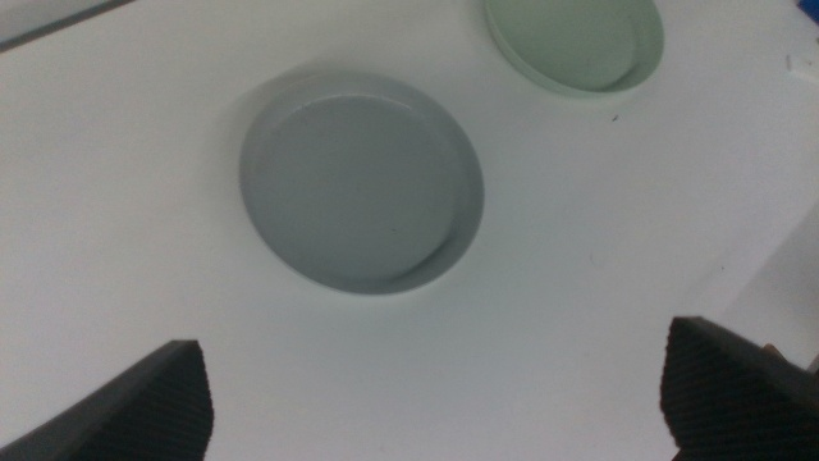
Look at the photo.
Measured from the fingertips, the grey bowl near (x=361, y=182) is 34 centimeters away.
